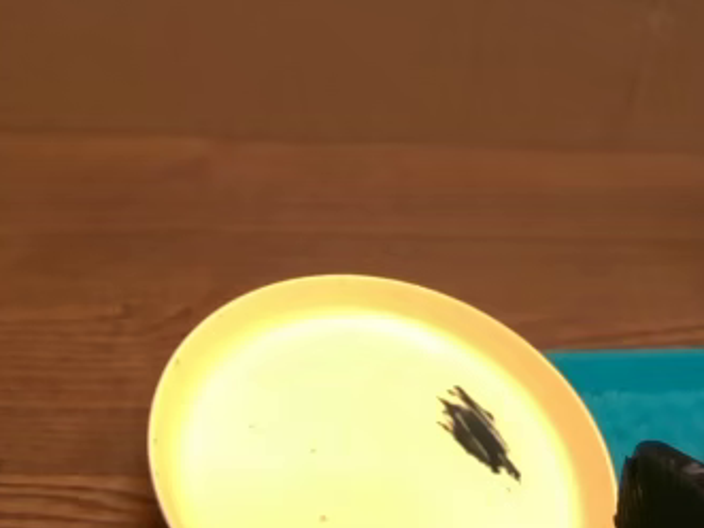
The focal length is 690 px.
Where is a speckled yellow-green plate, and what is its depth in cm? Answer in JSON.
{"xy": [383, 473], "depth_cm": 28.0}
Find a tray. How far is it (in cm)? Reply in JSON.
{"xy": [692, 399], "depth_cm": 34.4}
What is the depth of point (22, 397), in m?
0.332
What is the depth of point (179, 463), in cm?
26.8
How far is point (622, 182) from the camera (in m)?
0.556
